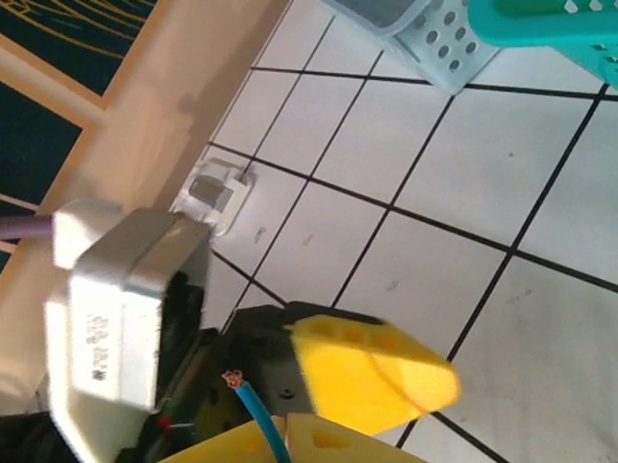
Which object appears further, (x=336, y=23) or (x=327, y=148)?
(x=336, y=23)

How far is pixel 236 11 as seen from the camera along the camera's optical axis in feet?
2.21

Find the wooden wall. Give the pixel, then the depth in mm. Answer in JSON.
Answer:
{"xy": [132, 122], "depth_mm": 640}

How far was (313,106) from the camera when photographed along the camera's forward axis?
0.50m

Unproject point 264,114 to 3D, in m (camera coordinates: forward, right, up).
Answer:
(0.559, -0.046, 0.122)

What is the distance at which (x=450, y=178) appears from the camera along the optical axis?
14.14 inches

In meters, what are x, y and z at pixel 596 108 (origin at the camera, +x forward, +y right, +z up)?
(0.310, 0.160, 0.068)

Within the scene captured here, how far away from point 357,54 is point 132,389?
42.0 cm

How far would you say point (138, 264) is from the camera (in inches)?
4.85

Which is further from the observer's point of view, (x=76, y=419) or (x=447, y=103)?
(x=447, y=103)

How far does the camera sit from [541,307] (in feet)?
0.93

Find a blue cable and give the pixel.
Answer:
(263, 423)

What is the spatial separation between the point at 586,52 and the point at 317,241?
22.7cm

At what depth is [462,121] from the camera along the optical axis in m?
0.37

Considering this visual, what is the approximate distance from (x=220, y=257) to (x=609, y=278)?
13.01 inches

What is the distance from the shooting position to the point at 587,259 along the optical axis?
0.912 ft

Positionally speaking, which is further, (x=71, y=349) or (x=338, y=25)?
(x=338, y=25)

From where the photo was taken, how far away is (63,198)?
61.8 centimetres

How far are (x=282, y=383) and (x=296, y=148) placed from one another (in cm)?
32.2
